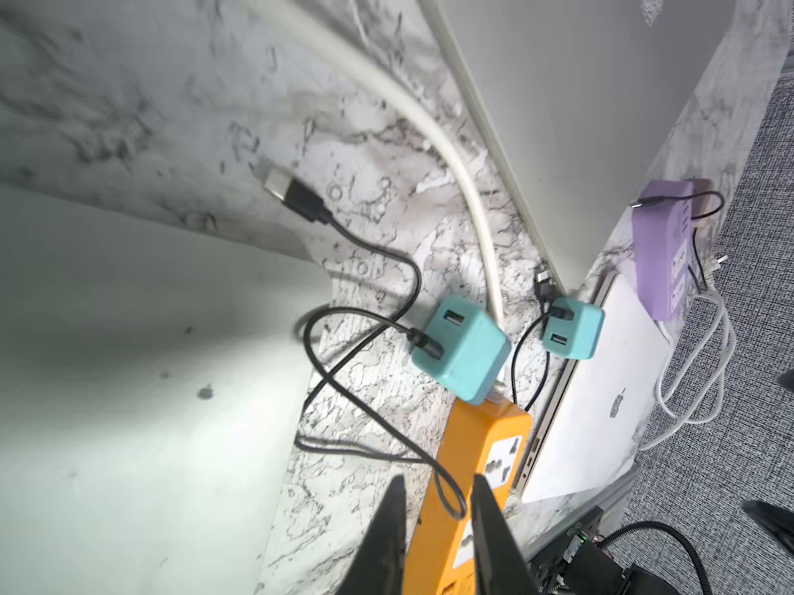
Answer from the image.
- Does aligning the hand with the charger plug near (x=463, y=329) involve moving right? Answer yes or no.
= yes
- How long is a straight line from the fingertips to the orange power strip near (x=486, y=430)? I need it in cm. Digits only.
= 9.9
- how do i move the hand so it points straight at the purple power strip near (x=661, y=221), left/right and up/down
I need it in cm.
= right by 20.2, up by 1.6
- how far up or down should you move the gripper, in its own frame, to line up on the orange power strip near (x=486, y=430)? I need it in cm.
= down by 5.7
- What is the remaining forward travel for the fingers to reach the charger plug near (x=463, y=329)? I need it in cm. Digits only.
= 7.3
